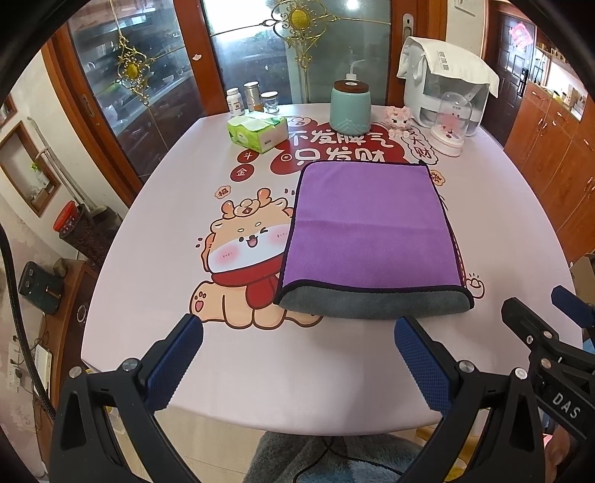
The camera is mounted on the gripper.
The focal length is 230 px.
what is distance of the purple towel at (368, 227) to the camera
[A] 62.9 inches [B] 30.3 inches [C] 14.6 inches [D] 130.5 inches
[C]
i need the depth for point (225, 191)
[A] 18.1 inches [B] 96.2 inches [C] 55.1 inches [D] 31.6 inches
[A]
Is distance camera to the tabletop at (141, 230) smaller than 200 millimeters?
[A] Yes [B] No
[B]
